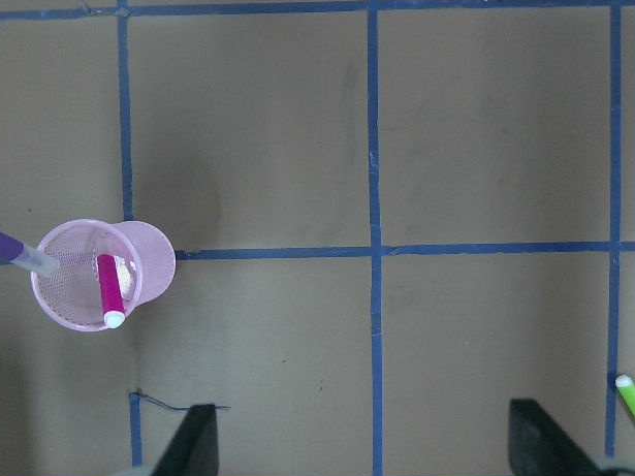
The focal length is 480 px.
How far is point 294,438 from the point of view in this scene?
0.489 m

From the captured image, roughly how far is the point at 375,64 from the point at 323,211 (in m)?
0.151

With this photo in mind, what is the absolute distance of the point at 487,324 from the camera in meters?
0.479

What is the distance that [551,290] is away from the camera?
0.476 m

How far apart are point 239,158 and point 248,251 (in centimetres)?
9.2

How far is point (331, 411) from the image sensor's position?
48.7cm

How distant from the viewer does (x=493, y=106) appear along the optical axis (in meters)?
0.468

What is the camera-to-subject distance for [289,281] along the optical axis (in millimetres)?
481

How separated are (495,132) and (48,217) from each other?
45.1cm

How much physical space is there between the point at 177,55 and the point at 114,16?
0.072 m

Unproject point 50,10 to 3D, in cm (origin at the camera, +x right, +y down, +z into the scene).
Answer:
(-26.2, -22.3, 47.2)

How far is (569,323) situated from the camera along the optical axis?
0.478 metres

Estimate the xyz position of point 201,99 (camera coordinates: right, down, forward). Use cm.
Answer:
(-11.3, -13.6, 47.4)

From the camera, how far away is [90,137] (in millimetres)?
478

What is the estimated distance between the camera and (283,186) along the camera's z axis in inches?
18.76

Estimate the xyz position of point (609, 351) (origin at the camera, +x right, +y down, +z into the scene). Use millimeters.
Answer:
(295, 115, 478)

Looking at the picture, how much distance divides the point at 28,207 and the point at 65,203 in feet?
0.124

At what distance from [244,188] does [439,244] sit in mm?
202
